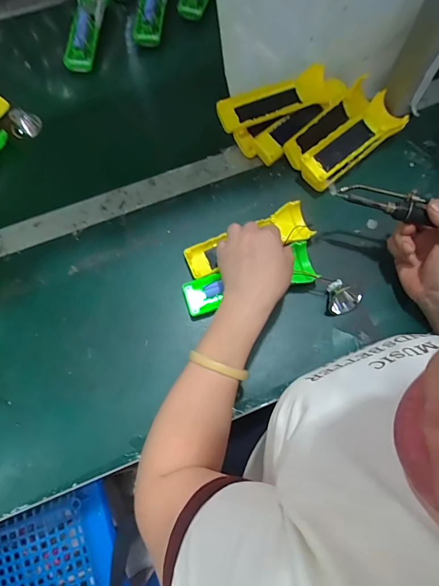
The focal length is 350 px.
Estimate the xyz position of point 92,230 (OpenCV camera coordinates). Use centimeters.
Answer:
(-17.2, -8.4, 47.9)

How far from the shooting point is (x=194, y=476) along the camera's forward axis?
0.30m

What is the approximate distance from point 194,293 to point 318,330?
0.16 meters

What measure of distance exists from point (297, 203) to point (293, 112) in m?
0.14

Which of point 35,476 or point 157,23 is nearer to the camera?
point 35,476

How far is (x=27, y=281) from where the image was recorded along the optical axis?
17.98 inches

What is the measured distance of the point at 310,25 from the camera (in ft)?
1.89

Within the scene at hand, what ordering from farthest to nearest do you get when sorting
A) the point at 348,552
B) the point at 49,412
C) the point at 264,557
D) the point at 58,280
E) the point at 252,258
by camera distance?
the point at 58,280
the point at 49,412
the point at 252,258
the point at 264,557
the point at 348,552

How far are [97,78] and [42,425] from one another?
623mm

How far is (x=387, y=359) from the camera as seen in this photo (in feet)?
0.95

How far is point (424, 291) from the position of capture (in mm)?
397

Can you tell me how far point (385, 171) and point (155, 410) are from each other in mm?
449

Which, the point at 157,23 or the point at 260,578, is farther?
the point at 157,23

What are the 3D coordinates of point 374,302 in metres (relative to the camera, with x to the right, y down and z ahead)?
(0.191, 0.012, 0.436)

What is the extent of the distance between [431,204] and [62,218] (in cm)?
45.4

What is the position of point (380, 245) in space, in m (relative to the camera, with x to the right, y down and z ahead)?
(0.210, -0.062, 0.459)

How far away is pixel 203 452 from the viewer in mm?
310

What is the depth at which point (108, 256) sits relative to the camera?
18.33 inches

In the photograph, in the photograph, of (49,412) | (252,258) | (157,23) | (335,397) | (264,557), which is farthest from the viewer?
(157,23)

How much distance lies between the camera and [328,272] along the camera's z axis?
44.6cm

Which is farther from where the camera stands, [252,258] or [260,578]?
[252,258]

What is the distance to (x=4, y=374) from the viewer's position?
42.2cm

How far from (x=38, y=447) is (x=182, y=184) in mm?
374
